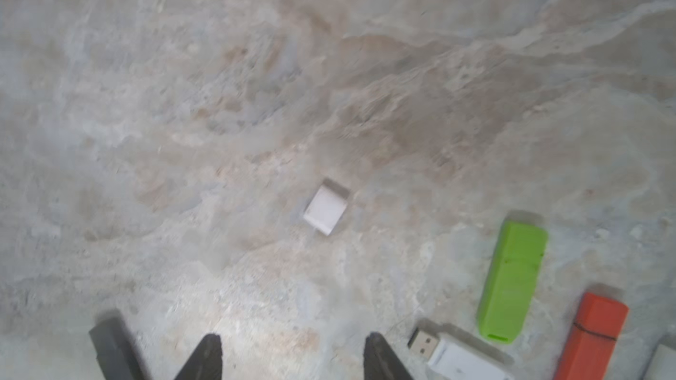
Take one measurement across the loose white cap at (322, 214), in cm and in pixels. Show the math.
Physical size ≈ 2.1 cm
Endpoints: (314, 227), (336, 193)
Size in pixels = √((336 − 314)² + (227 − 193)²) = 40 px
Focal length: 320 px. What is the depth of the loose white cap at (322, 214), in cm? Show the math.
Depth = focal length × physical size ÷ size in pixels = 320 × 2.1 ÷ 40 = 16.8 cm
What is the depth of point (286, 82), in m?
0.167
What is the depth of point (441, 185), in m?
0.166
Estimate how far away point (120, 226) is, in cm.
18.4
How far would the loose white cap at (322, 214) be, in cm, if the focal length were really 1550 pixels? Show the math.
Depth = focal length × physical size ÷ size in pixels = 1550 × 2.1 ÷ 40 = 81.4 cm
